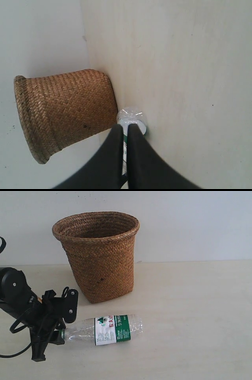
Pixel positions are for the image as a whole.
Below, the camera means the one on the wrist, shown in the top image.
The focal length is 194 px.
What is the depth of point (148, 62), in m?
0.325
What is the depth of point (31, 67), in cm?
61.9
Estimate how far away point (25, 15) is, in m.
0.537
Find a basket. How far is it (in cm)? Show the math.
Position in the image: (66, 110)
Edges: (20, 122), (115, 99)
Size in pixels = sqrt((115 - 20)^2 + (122 - 99)^2) = 98 px
True size ≈ 23.9 cm
Depth = focal length * true size / size in pixels = 194 * 23.9 / 98 = 47.3 cm
